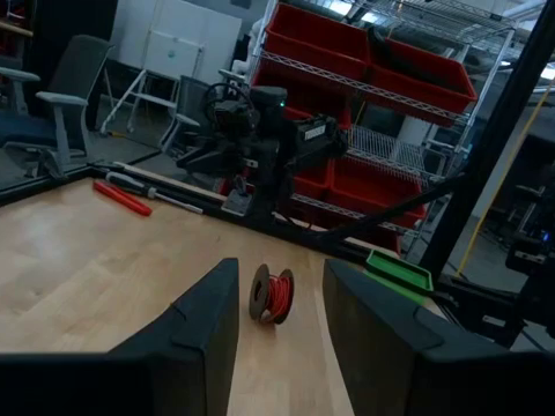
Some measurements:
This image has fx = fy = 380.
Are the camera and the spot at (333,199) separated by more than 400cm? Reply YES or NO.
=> NO
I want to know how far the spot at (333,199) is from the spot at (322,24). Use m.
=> roughly 0.949m
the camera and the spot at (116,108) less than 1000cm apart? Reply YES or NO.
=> YES
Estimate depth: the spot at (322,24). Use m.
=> It's about 2.048m away.
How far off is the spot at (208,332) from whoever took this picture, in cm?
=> 6.3cm, roughly.
